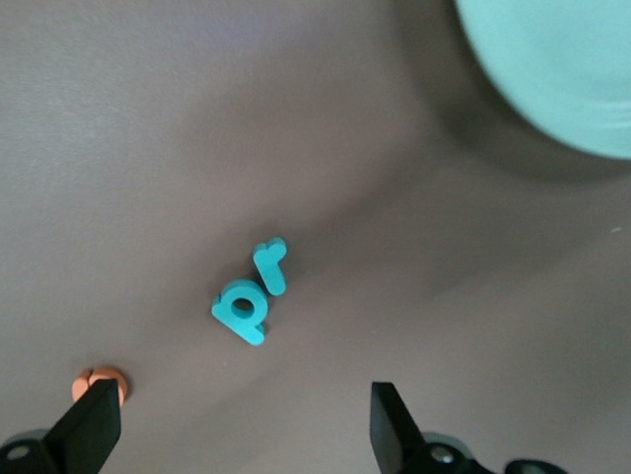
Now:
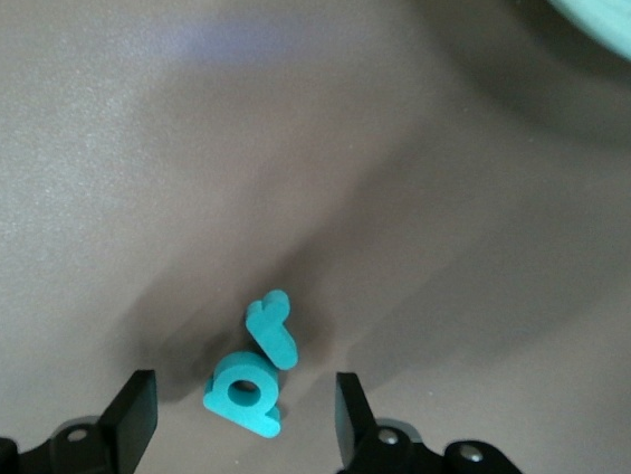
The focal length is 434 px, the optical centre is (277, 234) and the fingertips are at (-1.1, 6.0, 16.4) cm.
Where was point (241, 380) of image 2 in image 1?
[241, 298]
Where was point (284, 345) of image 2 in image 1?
[277, 277]
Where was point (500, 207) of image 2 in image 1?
[445, 204]
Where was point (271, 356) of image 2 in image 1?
[267, 283]
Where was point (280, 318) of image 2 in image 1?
[278, 257]
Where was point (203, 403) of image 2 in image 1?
[212, 311]
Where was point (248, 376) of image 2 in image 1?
[247, 296]
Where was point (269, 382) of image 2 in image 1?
[262, 303]
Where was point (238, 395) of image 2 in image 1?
[238, 309]
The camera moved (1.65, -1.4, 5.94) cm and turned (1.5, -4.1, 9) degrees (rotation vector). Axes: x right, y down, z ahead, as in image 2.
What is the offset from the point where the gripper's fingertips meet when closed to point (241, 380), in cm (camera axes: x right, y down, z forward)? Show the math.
Same point in image 1: (241, 298)
Lens distortion: small
Without the rotation = (241, 298) rotated by (-1.5, 4.1, -9) degrees = (283, 312)
Shift in y = 312 - 380 = -68 px
Pixels from centre = 312 - 234 = 78 px
Depth = (focal length · move down - pixels from centre · move ahead) / shift = (434 · (-1.4) - 78 · 5.94) / (-68) = (-607.6 - 463.32) / (-68) = -1070.92 / (-68) = 15.7 cm
Right of the camera = (x - centre x) · depth / focal length = (241 - 277) · 15.7 / 434 = -1.3 cm
Down from the camera = (y - centre y) · depth / focal length = (380 - 234) · 15.7 / 434 = 5.3 cm
From the fingertips = (right, down, depth) - fingertips = (-1.3, 5.3, 15.7) - (-1.1, 6.0, 16.4) = (-0.2, -0.7, -0.7) cm
Between the fingers? yes
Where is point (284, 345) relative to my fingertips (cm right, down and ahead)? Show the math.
Same point in image 1: (277, 277)
Lens distortion: small
Without the rotation = (277, 277) rotated by (-1.5, 4.1, -9) degrees = (316, 286)
Shift in y = 286 - 345 = -59 px
Pixels from centre = 286 - 234 = 52 px
Depth = (focal length · move down - pixels from centre · move ahead) / shift = (434 · (-1.4) - 52 · 5.94) / (-59) = (-607.6 - 308.88) / (-59) = -916.48 / (-59) = 15.5 cm
Right of the camera = (x - centre x) · depth / focal length = (284 - 277) · 15.5 / 434 = 0.2 cm
Down from the camera = (y - centre y) · depth / focal length = (345 - 234) · 15.5 / 434 = 4.0 cm
From the fingertips = (right, down, depth) - fingertips = (0.2, 4.0, 15.5) - (-1.1, 6.0, 16.4) = (1.3, -2.0, -0.9) cm
Between the fingers? no
